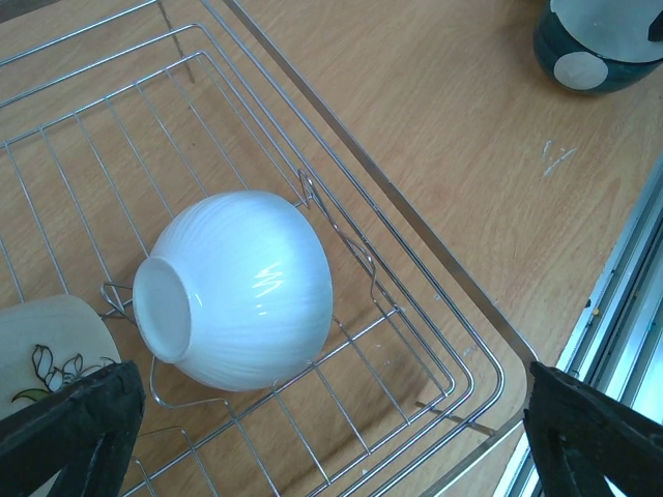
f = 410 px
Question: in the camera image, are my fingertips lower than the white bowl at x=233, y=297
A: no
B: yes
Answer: B

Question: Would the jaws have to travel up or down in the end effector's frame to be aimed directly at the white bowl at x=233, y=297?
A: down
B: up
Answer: A

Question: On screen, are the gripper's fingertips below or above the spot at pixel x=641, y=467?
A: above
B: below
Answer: A

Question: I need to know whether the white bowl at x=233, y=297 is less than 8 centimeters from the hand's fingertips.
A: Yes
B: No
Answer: B

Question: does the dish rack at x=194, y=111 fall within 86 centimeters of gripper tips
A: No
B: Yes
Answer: B

